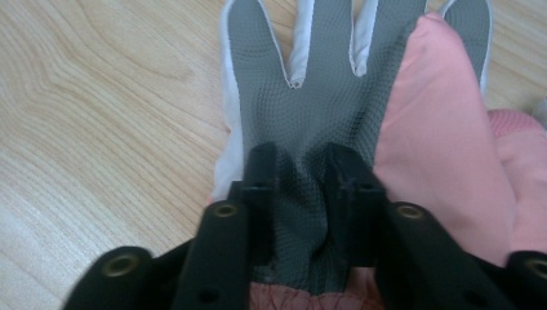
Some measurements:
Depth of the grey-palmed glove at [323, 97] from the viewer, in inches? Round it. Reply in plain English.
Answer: Looking through the camera, the grey-palmed glove at [323, 97] is about 5 in away.
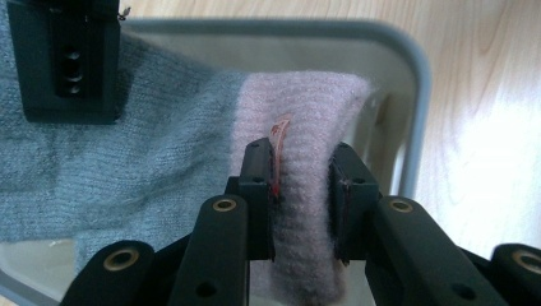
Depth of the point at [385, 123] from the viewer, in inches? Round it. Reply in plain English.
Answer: Looking through the camera, the point at [385, 123] is about 8 in away.
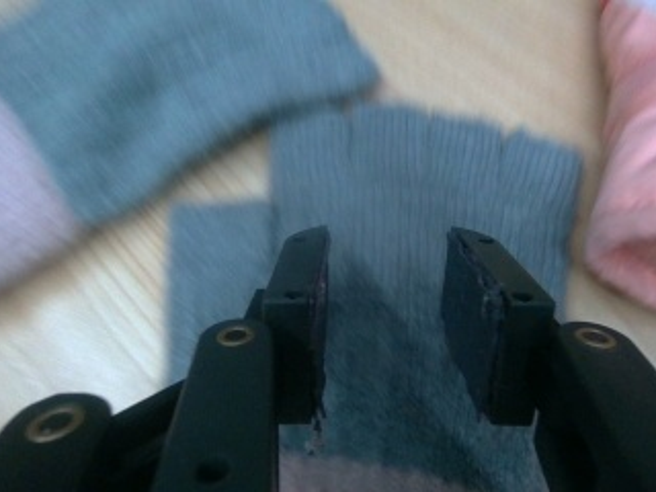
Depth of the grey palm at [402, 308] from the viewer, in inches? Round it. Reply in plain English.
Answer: Looking through the camera, the grey palm at [402, 308] is about 4 in away.
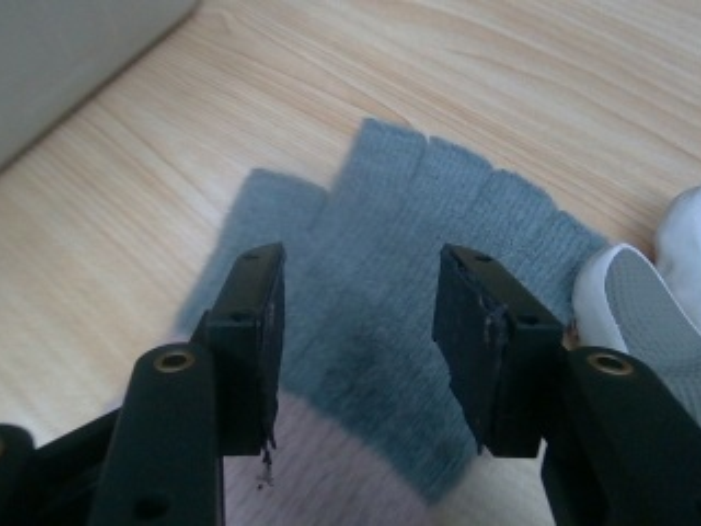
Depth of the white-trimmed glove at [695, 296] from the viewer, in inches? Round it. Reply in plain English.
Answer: Looking through the camera, the white-trimmed glove at [695, 296] is about 5 in away.
